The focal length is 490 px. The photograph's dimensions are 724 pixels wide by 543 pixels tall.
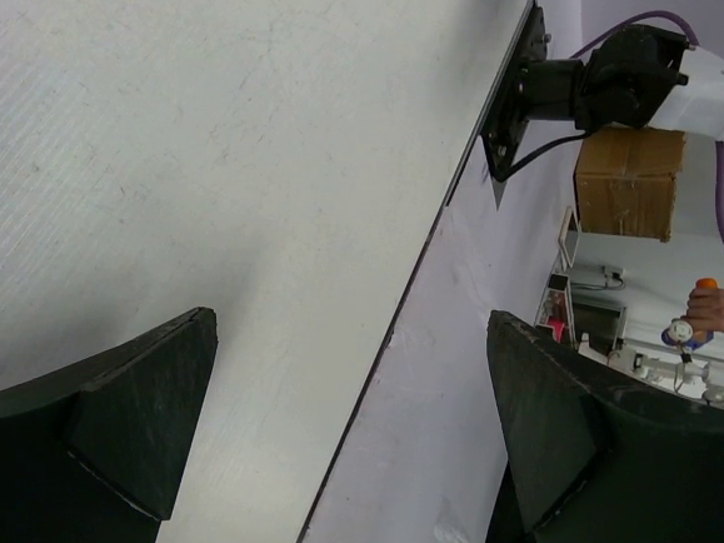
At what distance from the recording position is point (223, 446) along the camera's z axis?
255 mm

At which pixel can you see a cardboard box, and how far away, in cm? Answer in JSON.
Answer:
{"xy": [627, 180], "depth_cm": 85.5}

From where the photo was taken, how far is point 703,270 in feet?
6.98

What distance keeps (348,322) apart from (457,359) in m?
0.23

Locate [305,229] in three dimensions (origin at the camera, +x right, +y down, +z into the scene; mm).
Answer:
(-32, -24, 280)

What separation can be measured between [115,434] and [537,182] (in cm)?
68.9

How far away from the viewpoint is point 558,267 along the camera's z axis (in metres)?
0.93

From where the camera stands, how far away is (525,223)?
2.234 ft

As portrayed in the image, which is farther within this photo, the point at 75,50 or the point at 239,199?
the point at 239,199

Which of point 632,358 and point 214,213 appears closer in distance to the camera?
point 214,213

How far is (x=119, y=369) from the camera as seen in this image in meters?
0.10

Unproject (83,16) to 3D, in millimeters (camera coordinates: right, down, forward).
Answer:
(-93, -85, 162)

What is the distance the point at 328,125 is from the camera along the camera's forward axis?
0.918 feet

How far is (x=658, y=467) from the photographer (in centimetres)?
6.0

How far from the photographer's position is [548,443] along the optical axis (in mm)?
98

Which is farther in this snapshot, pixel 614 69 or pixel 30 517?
pixel 614 69

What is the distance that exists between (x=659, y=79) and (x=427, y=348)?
31.5cm
